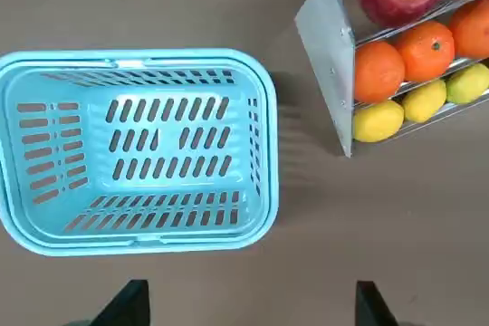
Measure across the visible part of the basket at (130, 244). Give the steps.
Physical span ≈ 23.3 cm
Edge pixels: (129, 50), (132, 253)
Span in the image = √((132 − 129)² + (253 − 50)²) = 203 px
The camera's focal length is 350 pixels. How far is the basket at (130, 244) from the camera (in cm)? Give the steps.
Depth = focal length × physical span / span in the image = 350 × 23.3 / 203 = 40.2 cm
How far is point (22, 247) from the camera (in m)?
0.591
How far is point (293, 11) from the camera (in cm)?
54.8
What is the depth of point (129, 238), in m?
0.426
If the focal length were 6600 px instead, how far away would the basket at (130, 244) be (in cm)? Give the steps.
Depth = focal length × physical span / span in the image = 6600 × 23.3 / 203 = 757.5 cm
